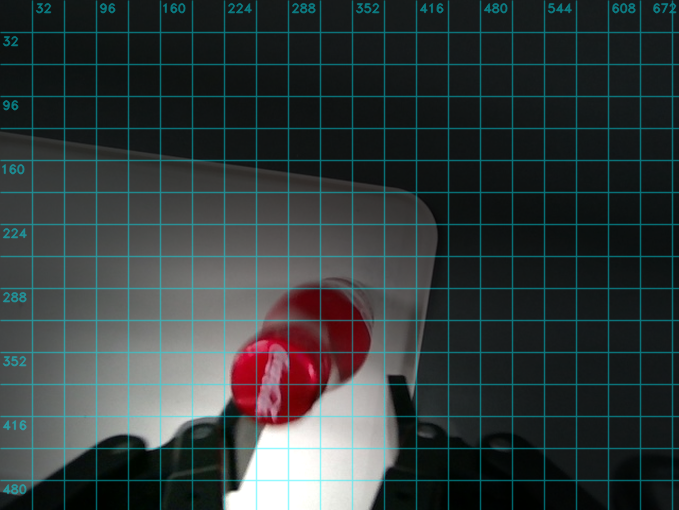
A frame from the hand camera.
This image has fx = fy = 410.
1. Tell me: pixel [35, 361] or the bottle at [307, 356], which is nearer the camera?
the bottle at [307, 356]
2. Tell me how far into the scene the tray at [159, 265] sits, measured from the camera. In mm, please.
310 mm
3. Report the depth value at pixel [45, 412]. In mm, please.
312 mm
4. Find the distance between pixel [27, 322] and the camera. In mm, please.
314 mm
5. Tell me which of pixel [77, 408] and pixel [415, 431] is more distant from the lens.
pixel [77, 408]
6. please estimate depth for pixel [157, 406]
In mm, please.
308 mm
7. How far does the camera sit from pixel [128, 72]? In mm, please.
315 mm
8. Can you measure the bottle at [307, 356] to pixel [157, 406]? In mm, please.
240 mm
